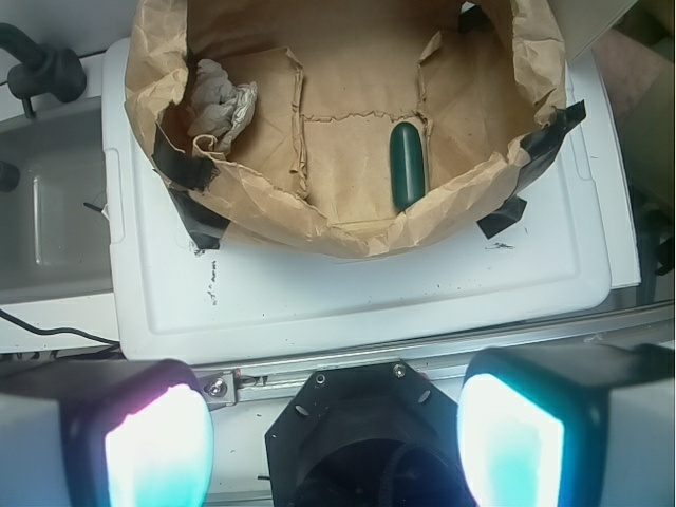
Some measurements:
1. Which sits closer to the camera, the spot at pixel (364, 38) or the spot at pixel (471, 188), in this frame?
spot at pixel (471, 188)
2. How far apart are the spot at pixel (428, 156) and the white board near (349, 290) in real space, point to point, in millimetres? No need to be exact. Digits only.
126
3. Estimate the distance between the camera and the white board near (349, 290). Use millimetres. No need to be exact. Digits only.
281
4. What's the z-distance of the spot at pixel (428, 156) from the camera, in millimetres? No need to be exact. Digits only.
279
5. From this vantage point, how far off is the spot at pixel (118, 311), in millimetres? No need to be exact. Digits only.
285
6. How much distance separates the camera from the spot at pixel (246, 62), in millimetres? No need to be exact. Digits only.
286
